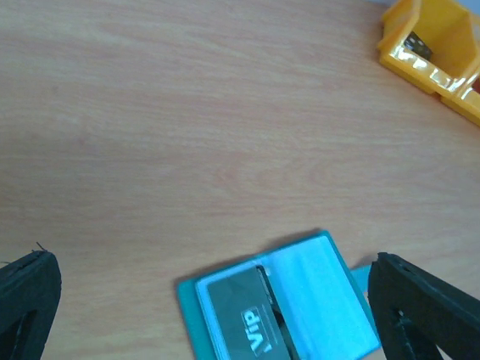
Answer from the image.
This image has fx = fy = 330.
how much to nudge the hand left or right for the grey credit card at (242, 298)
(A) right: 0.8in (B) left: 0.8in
(A)
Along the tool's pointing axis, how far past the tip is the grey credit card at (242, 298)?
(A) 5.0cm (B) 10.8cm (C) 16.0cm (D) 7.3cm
(B)
